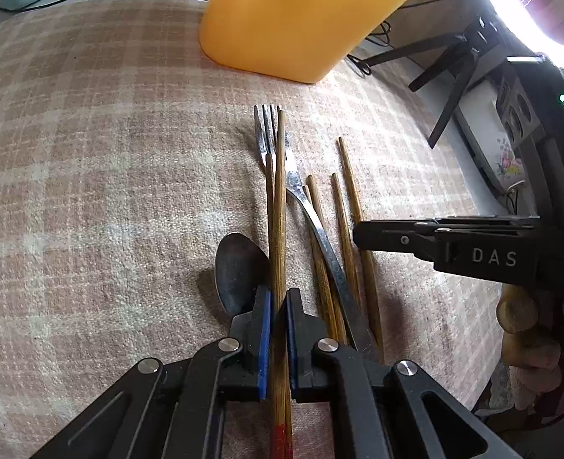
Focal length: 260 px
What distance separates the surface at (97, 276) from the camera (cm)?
9.4 cm
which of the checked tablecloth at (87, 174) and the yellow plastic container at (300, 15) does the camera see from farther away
The yellow plastic container
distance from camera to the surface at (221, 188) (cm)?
13.8 cm
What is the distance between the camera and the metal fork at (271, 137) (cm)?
15.6 cm
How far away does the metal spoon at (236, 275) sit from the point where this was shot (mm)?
115 mm
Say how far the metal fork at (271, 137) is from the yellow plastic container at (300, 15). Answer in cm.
9.2 cm
